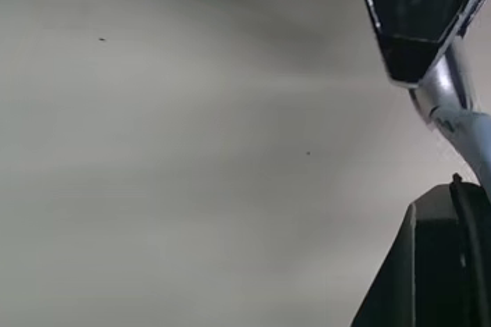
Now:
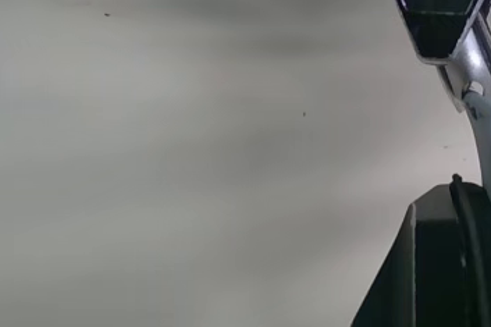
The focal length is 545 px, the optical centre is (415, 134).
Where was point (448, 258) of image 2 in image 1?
on the gripper
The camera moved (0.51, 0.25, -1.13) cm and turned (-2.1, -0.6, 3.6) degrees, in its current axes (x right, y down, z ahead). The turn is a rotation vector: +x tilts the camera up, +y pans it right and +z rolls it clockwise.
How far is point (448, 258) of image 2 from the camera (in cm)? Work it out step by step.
In image 1: it moves with the camera, so can't triangulate
Depth by eye ≈ 7.0 cm
